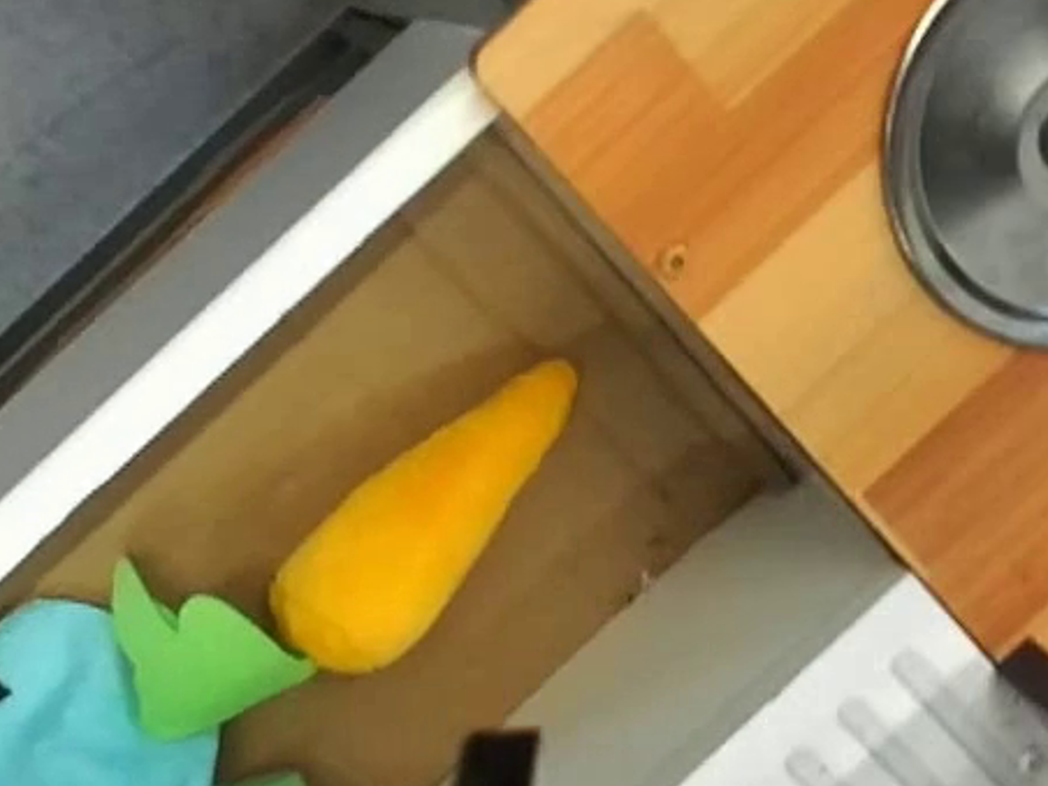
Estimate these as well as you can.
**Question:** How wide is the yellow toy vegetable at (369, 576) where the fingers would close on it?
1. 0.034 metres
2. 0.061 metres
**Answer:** 1.

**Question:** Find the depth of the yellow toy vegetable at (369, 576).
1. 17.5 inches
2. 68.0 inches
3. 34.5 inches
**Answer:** 1.

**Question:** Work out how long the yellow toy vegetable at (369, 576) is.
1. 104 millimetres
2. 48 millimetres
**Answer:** 1.

